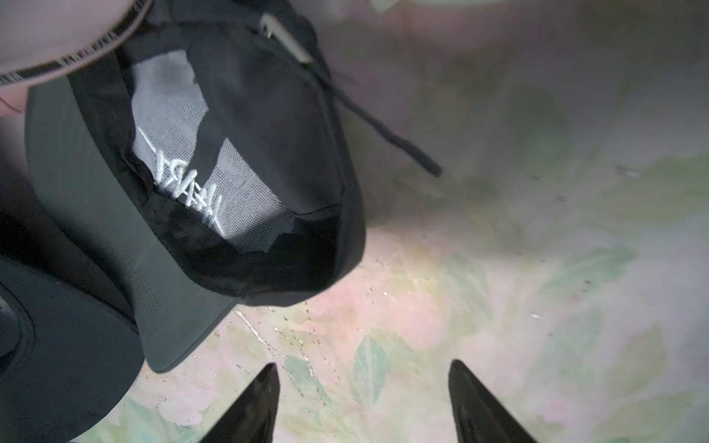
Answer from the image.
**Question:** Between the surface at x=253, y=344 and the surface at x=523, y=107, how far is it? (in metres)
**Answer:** 0.222

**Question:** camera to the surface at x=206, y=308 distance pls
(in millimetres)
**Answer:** 153

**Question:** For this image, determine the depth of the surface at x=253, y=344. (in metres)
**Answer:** 0.192

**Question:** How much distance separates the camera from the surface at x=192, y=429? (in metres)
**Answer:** 0.235

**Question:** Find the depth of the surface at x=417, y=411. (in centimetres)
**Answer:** 17.5

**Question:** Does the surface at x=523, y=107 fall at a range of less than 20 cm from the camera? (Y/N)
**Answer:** Y

